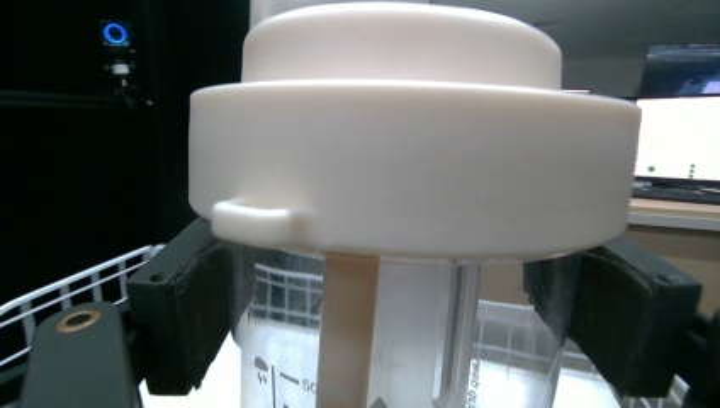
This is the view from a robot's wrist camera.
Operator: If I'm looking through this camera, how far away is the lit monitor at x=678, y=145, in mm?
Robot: Close to 1689mm.
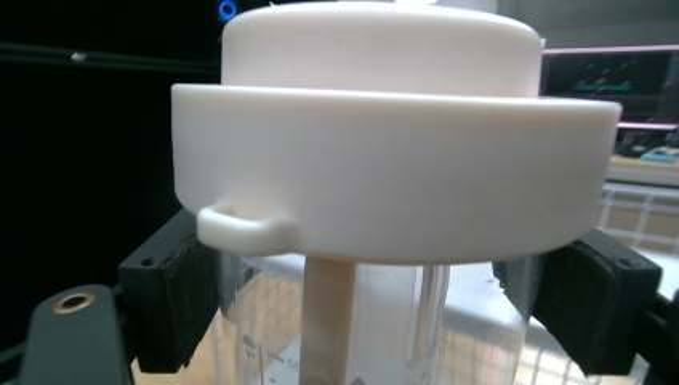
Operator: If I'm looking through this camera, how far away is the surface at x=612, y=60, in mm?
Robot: Close to 1548mm.
